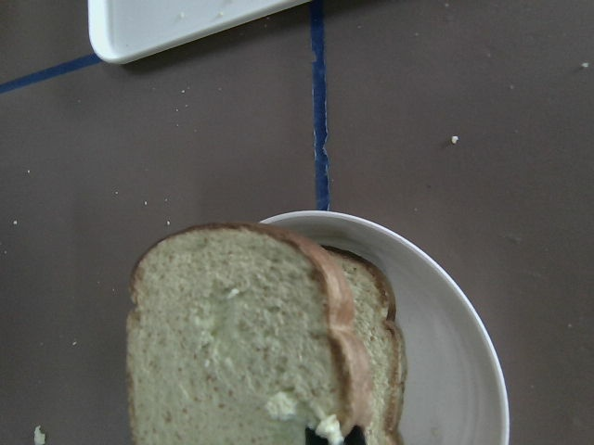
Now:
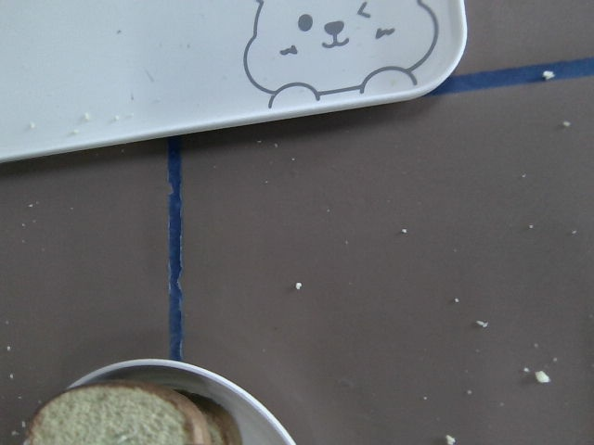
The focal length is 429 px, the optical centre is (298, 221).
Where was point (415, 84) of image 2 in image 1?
out of view
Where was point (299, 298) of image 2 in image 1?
[455, 152]
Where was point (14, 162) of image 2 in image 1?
[166, 53]
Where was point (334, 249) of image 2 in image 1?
[496, 96]
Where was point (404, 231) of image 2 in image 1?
[584, 65]
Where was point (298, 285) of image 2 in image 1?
[454, 138]
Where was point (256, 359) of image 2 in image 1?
[407, 218]
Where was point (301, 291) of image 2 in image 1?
[457, 145]
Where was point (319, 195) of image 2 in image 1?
[479, 39]
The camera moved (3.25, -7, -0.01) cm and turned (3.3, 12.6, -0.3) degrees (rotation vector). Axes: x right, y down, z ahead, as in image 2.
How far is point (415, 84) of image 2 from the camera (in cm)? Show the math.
Same point in image 1: out of view, so can't triangulate
Estimated depth ≈ 24.7 cm
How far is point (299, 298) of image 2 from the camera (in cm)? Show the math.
Same point in image 1: (455, 152)
Lens distortion: small
Corrected for the turn = (455, 152) rotated by (-3.3, -12.6, 0.3) degrees = (354, 181)
Disparity in y = 181 - 298 = -117 px
Pixels from centre = 181 - 221 = -40 px
Depth = (focal length × move down - pixels from centre × move ahead) / disparity = (429 × (-7) - (-40) × (-0.01)) / (-117) = (-3003 - 0.4) / (-117) = -3003.4 / (-117) = 25.7 cm
